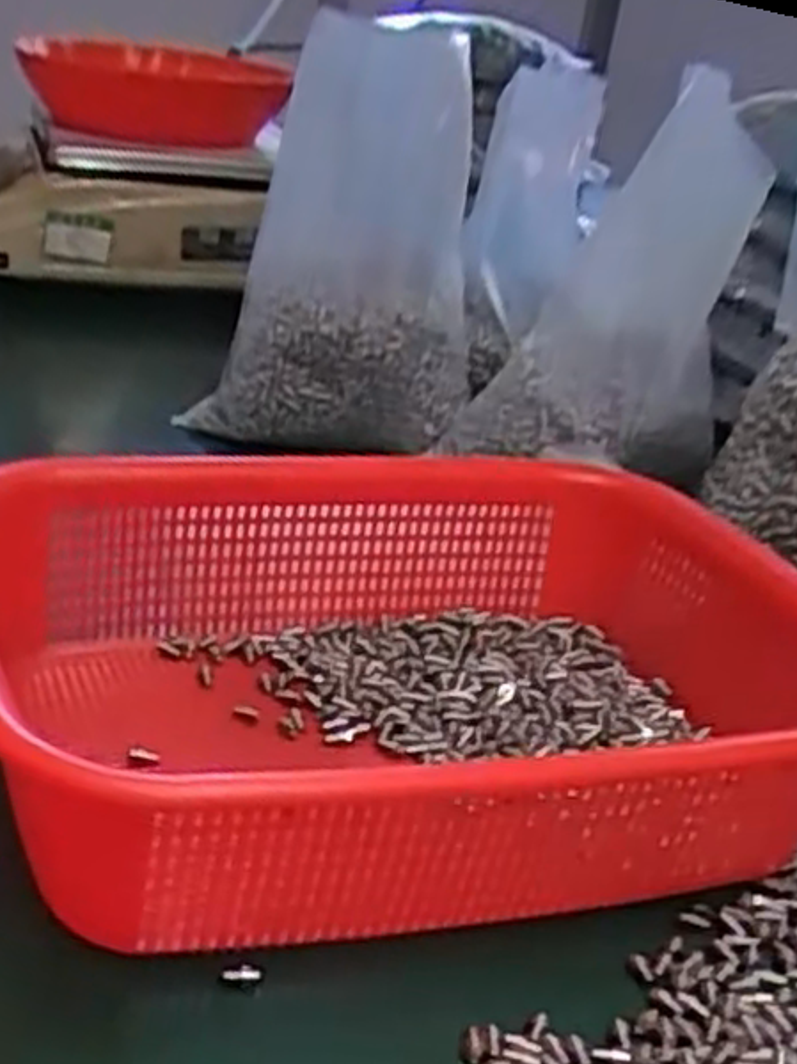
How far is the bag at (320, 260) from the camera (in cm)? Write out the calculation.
Opposite edges: (446, 31), (300, 450)
Physical size ~ 24.3 cm
Size in pixels = sqrt((446 - 300)**2 + (450 - 31)**2) = 444 px
Focal length ~ 1220 px
Depth = focal length * physical size / size in pixels = 1220 * 24.3 / 444 = 66.8 cm
